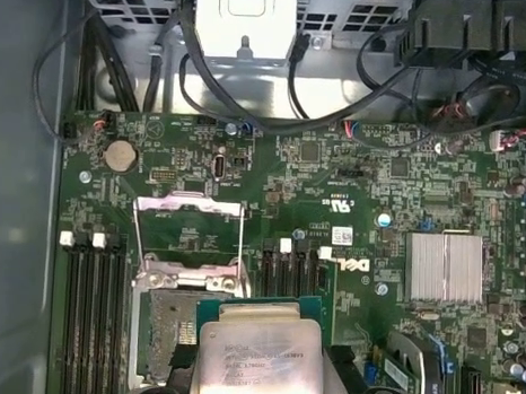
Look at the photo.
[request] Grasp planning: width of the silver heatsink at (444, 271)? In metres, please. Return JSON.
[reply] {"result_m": 0.046}
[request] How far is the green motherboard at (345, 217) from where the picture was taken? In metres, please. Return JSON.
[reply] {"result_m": 0.288}
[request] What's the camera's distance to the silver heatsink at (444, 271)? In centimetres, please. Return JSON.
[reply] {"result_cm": 27.5}
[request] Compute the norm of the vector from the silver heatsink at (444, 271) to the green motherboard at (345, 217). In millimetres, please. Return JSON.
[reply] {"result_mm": 68}
